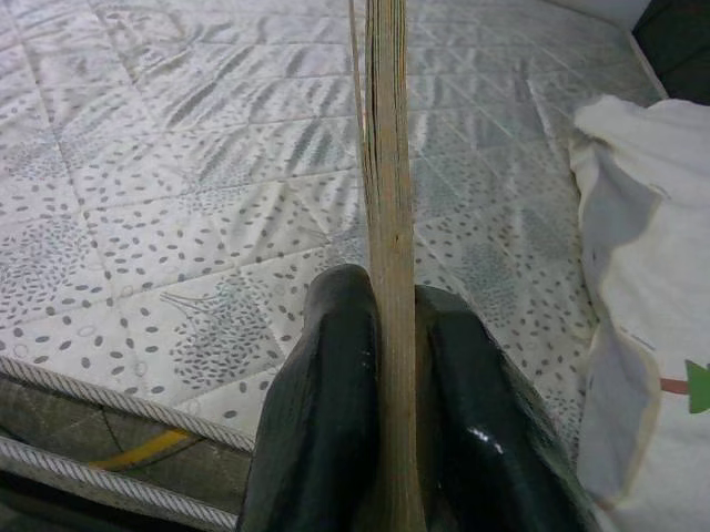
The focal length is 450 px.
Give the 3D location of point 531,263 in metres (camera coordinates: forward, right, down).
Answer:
(0.524, 0.201, -0.003)

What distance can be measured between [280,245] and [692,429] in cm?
35.8

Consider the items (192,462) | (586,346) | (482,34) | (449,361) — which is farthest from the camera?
(482,34)

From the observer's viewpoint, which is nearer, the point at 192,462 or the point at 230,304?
the point at 192,462

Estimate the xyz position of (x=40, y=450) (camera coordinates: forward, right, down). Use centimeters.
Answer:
(33.3, -23.6, 13.7)

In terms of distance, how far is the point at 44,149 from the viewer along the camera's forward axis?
0.44 meters

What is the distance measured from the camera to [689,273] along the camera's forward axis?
38.6cm

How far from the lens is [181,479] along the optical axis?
326 millimetres

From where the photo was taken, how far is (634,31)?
3.948 feet

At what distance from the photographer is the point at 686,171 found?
1.557 ft

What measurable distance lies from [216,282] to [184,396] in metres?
0.10

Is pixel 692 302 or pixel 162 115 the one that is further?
pixel 162 115

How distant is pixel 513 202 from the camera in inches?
23.23

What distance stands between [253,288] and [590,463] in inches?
12.36

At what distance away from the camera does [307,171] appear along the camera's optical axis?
0.52 metres

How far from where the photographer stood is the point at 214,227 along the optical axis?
0.43 meters

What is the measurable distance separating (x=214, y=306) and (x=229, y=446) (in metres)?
0.11

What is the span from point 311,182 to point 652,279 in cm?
35.0

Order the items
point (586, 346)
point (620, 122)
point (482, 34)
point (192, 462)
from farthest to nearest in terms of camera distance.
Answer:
point (482, 34), point (620, 122), point (586, 346), point (192, 462)

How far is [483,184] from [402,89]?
0.54 metres

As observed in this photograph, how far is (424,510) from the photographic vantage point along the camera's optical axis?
6.7cm

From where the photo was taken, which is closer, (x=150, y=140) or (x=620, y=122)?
(x=150, y=140)

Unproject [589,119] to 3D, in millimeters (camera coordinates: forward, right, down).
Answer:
(626, 322, -205)
